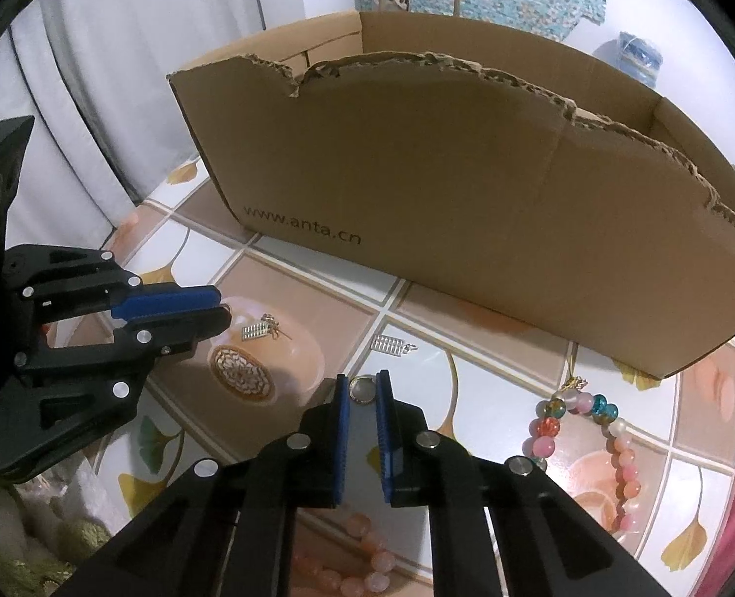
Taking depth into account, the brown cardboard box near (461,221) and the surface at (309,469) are 9.8 cm apart.
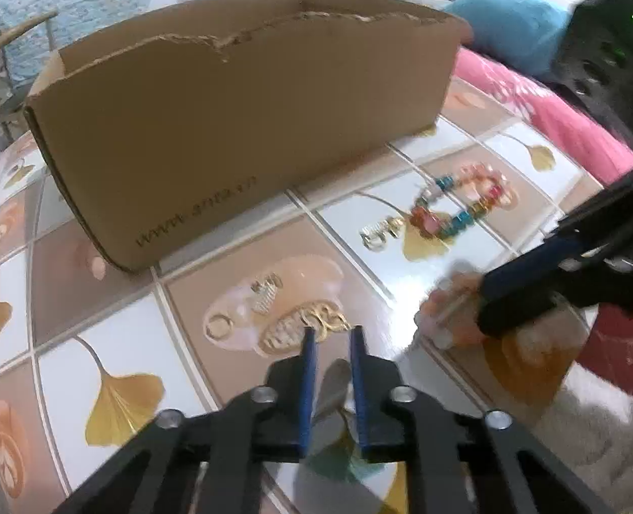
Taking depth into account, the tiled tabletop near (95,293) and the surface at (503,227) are 27.1 cm apart.
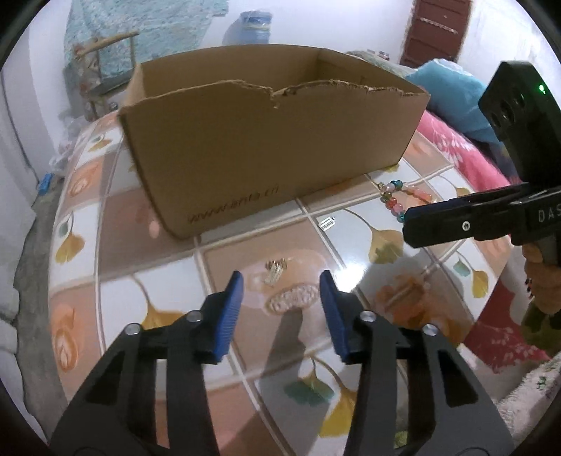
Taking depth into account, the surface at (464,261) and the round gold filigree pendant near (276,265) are 21.3 cm apart.
